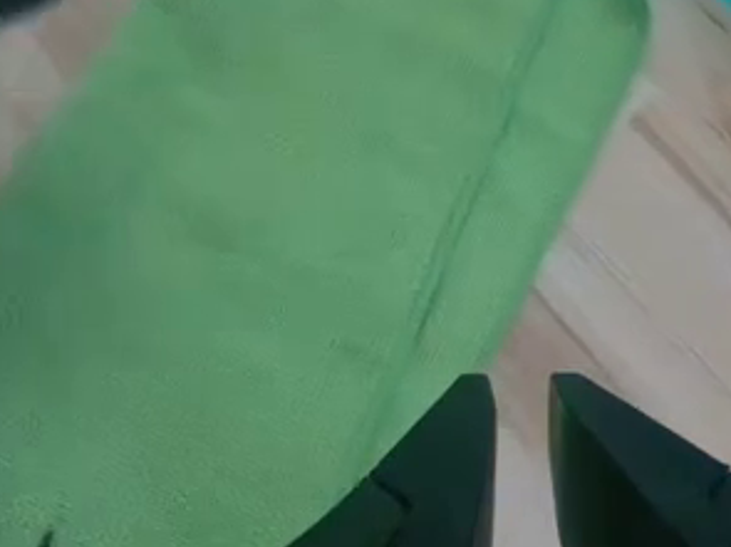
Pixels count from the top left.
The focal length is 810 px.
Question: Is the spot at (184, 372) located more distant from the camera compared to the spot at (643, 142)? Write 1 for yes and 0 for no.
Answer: 0

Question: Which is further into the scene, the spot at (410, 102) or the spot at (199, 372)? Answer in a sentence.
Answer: Comparing the spot at (410, 102) with the spot at (199, 372), the object at greater depth is the spot at (410, 102).

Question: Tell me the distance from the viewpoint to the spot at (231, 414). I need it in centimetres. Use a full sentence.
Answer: The camera's distance to the spot at (231, 414) comes out to 24.8 cm.

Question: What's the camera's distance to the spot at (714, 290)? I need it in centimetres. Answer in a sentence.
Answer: The distance from the camera to the spot at (714, 290) is 28.6 cm.

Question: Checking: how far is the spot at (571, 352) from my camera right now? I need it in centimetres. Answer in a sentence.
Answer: From the lens, the spot at (571, 352) is about 27.2 cm away.

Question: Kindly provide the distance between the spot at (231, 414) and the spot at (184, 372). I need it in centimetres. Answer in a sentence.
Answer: The straight-line distance between the spot at (231, 414) and the spot at (184, 372) is 1.9 cm.

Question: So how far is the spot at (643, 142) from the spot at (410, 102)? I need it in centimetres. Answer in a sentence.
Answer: The straight-line distance between the spot at (643, 142) and the spot at (410, 102) is 9.2 cm.

